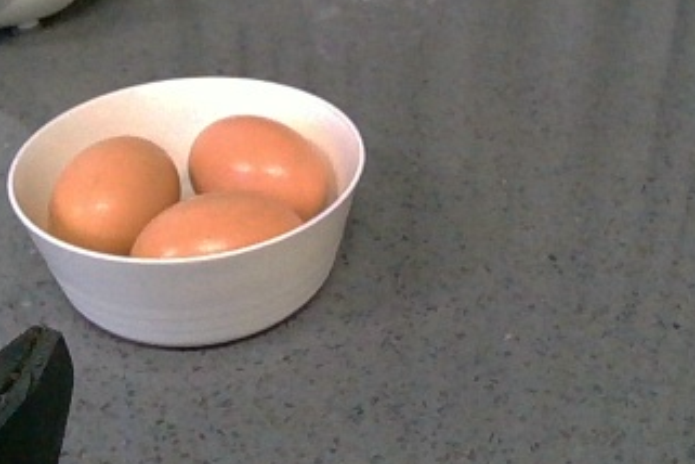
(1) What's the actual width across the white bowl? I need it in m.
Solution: 0.104 m
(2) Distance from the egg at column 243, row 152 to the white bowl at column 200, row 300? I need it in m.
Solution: It comes to 0.069 m.
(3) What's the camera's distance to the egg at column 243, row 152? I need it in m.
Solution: Looks like 0.306 m.
